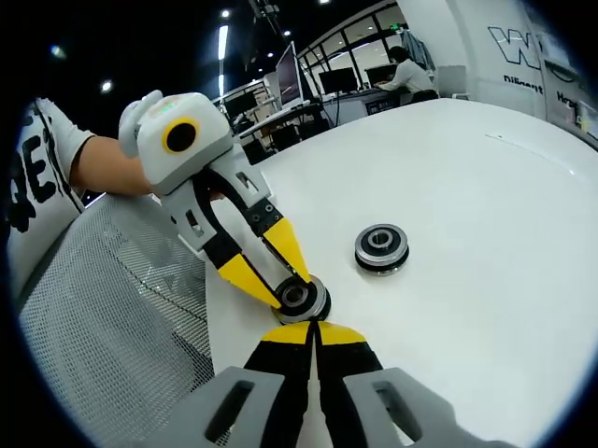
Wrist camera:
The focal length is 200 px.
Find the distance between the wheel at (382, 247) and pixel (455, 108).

75.2 centimeters

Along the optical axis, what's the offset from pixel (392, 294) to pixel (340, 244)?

5.8 centimeters

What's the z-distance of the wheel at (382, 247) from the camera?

13.5 centimeters

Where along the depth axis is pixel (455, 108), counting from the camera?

47.2 centimeters

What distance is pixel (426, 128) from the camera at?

36.2 centimeters

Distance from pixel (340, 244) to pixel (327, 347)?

11.7 centimeters

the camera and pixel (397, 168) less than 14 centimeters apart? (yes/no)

no

